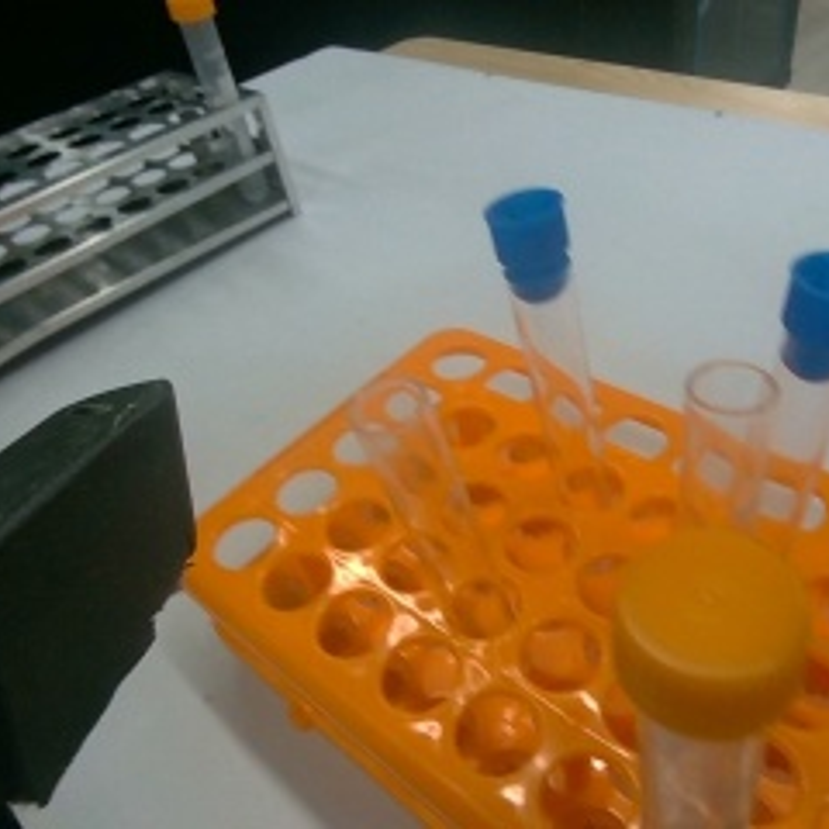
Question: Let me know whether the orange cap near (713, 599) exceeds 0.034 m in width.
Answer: No.

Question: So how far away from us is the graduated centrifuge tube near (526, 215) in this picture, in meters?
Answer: I'd estimate 0.152 m.

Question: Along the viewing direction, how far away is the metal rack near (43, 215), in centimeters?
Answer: Its depth is about 37.9 cm.

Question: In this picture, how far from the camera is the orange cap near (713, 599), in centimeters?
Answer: About 8.0 cm.

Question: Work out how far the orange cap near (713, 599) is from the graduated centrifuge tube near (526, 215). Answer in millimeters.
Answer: ~95 mm

